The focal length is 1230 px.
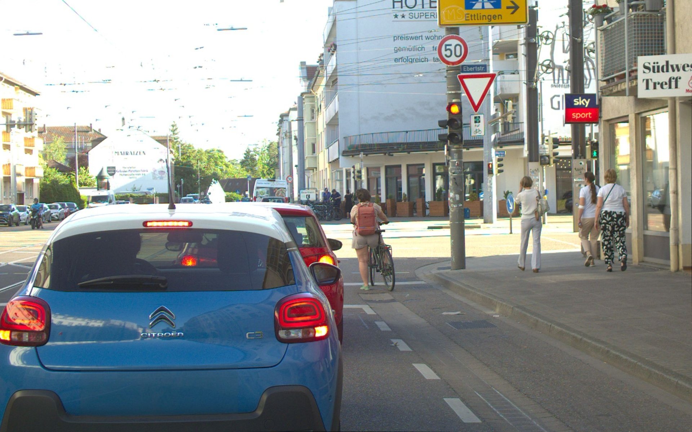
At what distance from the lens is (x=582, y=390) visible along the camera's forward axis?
31.4 feet

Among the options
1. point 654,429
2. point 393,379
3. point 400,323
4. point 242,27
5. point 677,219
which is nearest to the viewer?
point 654,429

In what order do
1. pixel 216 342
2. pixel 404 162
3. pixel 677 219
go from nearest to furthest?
pixel 216 342
pixel 677 219
pixel 404 162

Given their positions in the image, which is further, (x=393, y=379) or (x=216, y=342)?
(x=393, y=379)

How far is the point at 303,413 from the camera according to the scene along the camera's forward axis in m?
5.56

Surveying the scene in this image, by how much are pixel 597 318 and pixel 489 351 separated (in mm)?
2013

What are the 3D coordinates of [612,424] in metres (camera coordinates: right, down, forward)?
(1.78, 1.40, 8.17)

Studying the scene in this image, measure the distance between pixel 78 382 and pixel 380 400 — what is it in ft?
13.5

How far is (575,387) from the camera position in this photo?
960 cm

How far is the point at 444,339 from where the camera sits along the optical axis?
13.5m

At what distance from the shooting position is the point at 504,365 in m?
11.2

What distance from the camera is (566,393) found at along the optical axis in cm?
941

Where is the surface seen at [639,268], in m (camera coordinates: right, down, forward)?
(4.82, 0.92, 20.09)

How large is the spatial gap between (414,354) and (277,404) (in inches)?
257

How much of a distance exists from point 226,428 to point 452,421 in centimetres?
317

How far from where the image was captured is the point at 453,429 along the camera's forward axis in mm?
8136

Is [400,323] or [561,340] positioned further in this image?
[400,323]

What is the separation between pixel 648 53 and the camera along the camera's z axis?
19.1m

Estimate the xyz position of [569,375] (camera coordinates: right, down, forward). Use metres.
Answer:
(1.89, 1.36, 10.35)

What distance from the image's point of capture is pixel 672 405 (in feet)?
29.0

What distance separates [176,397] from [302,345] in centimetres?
64

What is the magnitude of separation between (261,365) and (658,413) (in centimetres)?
398

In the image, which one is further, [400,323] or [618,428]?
[400,323]
